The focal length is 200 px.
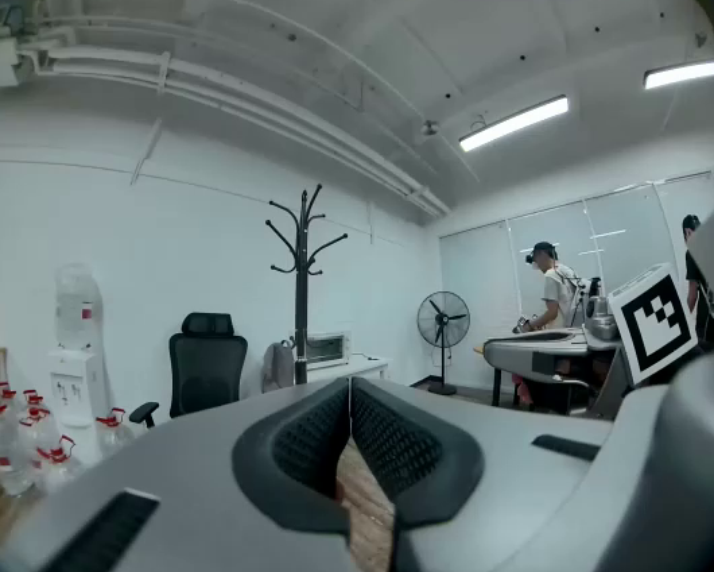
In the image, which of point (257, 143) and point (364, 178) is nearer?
point (257, 143)

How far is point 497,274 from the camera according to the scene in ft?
8.61

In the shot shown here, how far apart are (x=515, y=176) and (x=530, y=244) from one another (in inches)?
44.89

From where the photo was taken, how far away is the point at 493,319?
2601 millimetres

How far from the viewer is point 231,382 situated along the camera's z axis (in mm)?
1175

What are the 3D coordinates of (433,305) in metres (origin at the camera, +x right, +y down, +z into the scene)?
(1.082, 0.281, 2.806)

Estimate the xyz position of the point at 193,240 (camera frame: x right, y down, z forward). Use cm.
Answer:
(-126.7, -34.4, 129.5)

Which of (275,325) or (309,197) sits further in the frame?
(309,197)

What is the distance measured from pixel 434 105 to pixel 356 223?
6.720 feet

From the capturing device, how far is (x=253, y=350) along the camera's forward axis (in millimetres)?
1539

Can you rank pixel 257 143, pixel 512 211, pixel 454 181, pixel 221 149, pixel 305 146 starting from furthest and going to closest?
pixel 454 181
pixel 512 211
pixel 305 146
pixel 257 143
pixel 221 149

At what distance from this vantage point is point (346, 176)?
2.50 m

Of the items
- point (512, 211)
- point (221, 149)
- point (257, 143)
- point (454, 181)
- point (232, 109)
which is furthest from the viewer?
point (454, 181)

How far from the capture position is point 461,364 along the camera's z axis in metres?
2.81

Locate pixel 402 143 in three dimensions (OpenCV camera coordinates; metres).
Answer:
(0.590, -1.816, 2.256)

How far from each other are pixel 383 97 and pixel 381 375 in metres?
3.27

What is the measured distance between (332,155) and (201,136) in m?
1.31

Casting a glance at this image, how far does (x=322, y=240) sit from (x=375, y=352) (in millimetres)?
1461

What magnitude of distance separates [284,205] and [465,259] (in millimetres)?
2689

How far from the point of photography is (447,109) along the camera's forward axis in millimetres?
2192

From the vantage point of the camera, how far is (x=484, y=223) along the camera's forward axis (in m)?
2.79

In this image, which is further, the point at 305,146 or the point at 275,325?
the point at 305,146

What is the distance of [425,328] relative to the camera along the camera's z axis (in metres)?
2.83
